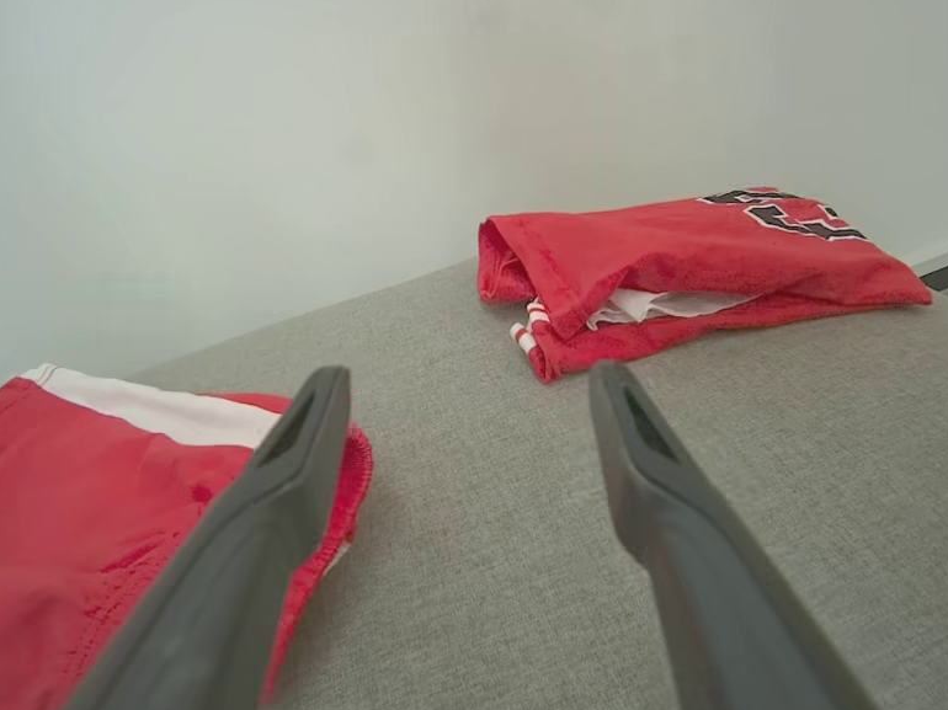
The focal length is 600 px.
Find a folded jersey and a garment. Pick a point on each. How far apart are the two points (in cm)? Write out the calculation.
Folded jersey: at (686, 259), depth ~ 29.2 cm
Garment: at (10, 542), depth ~ 23.4 cm
Offset across the image ~ 31.0 cm
Depth offset = 29.2 - 23.4 = 5.8 cm
Distance = sqrt(offset across the image**2 + depth offset**2) = sqrt(31.0**2 + 5.8**2) = 31.5 cm
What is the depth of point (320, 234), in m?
0.596
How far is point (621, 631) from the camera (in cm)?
19.3
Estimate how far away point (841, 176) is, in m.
0.721
